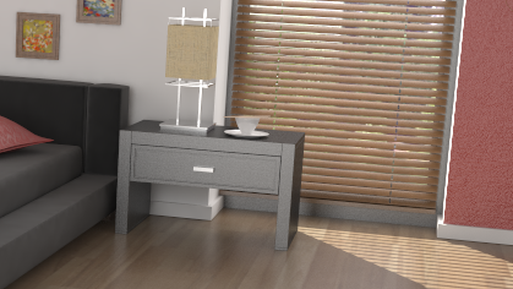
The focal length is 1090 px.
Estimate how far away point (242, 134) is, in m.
4.348
